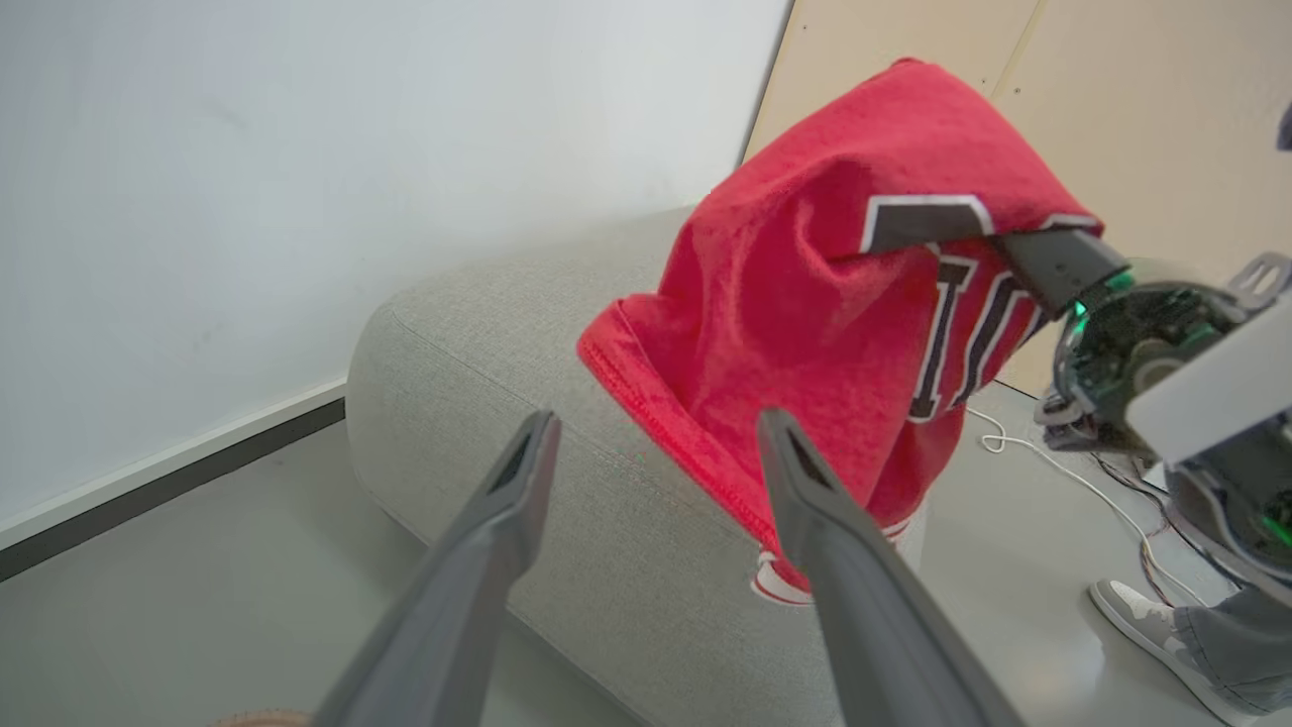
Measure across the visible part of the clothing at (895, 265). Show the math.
Actual size ~ 15.8 cm
Endpoints: (692, 477), (1020, 136)
Size in pixels = sqrt((1020 - 692)**2 + (477 - 136)**2) = 473 px
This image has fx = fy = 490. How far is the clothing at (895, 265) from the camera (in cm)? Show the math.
Depth = focal length * actual size / size in pixels = 490 * 15.8 / 473 = 16.4 cm
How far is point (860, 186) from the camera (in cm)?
15.1
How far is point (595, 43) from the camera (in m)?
0.821
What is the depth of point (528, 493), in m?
0.087
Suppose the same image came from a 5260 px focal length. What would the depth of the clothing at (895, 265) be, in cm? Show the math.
Depth = focal length * actual size / size in pixels = 5260 * 15.8 / 473 = 175.7 cm
